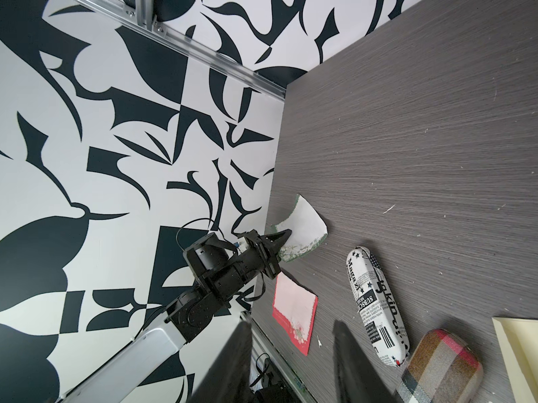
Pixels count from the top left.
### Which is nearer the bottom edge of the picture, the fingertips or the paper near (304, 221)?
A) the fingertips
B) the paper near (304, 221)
A)

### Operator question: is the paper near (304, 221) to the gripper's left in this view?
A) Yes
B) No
B)

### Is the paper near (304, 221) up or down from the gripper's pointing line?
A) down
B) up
A)

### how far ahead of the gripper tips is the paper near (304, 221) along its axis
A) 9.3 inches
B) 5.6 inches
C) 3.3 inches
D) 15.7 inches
D)

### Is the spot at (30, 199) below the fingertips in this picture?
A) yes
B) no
B)

